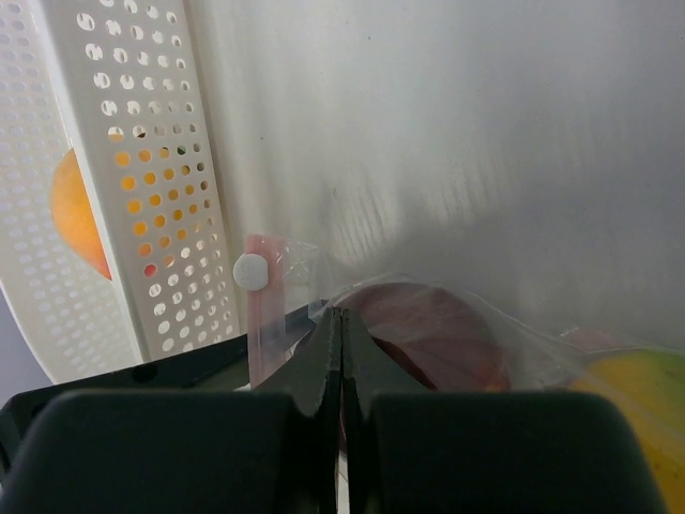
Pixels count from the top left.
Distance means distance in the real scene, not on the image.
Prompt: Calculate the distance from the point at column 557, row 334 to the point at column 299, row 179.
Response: about 0.15 m

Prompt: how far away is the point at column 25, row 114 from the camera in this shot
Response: about 0.34 m

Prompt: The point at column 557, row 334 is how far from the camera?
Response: about 0.17 m

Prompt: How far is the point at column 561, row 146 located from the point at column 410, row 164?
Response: about 0.06 m

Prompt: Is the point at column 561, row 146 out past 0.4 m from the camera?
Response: no

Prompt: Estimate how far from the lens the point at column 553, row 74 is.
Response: about 0.14 m

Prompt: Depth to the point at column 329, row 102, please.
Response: about 0.20 m

